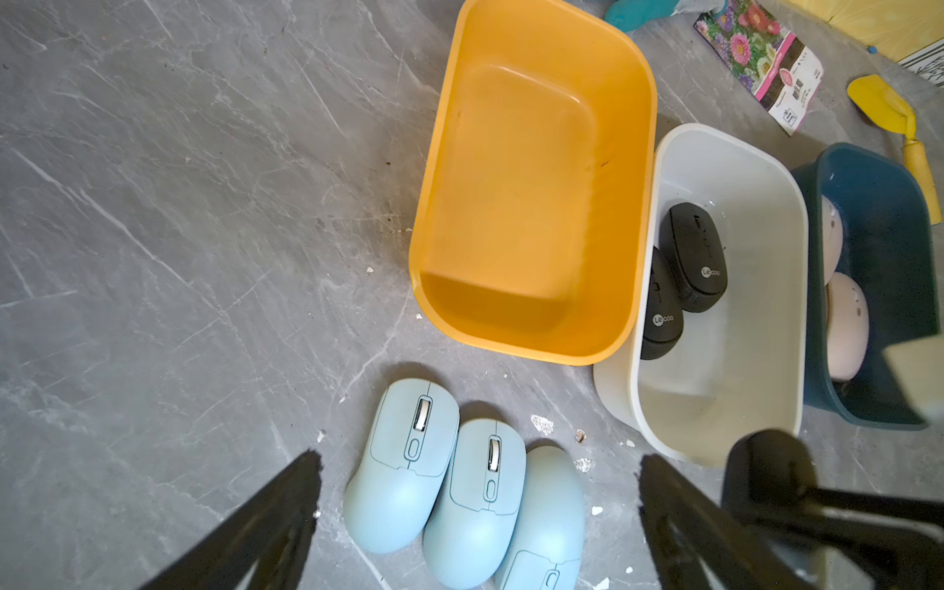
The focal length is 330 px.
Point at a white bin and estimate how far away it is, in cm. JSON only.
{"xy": [722, 390], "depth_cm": 31.7}
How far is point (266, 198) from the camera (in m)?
0.237
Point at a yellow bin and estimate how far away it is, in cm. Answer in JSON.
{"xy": [529, 244], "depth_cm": 28.5}
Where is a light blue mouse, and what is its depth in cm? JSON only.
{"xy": [395, 484], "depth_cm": 20.5}
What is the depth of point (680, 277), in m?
0.293
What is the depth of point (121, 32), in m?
0.225
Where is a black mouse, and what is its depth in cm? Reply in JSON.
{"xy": [690, 242], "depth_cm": 30.2}
